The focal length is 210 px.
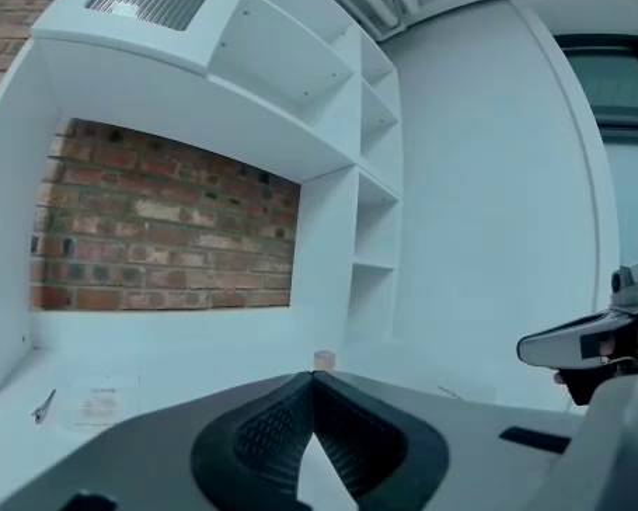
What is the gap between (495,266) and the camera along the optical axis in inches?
25.52

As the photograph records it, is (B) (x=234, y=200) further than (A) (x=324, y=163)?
Yes

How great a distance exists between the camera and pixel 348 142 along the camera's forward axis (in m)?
0.554

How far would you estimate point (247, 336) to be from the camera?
54.6 centimetres

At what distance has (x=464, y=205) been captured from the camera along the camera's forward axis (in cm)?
71.6

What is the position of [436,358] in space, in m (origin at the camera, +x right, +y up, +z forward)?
(0.339, -0.287, 0.523)

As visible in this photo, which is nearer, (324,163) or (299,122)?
(299,122)

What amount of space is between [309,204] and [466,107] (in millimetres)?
844

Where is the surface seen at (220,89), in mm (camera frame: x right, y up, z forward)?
(-160, 286, 290)

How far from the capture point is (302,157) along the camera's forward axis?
1.759ft

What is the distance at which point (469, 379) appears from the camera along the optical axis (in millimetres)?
383

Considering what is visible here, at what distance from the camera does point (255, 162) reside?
0.566m

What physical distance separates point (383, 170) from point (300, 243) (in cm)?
44.0

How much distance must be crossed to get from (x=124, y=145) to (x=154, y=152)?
8.4 centimetres

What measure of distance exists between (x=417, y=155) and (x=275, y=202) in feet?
2.056

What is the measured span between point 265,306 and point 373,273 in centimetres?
40.7

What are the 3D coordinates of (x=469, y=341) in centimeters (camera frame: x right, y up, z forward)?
(55.5, -30.5, 65.5)

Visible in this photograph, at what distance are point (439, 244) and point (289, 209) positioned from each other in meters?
0.570

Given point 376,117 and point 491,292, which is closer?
point 491,292

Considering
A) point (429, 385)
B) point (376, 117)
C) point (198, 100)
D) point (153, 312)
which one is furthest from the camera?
point (376, 117)

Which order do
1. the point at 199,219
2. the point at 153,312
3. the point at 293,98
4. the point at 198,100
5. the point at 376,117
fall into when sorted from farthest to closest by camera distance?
the point at 376,117, the point at 293,98, the point at 199,219, the point at 153,312, the point at 198,100

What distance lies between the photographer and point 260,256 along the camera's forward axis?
2.243ft

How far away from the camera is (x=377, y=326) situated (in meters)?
0.732
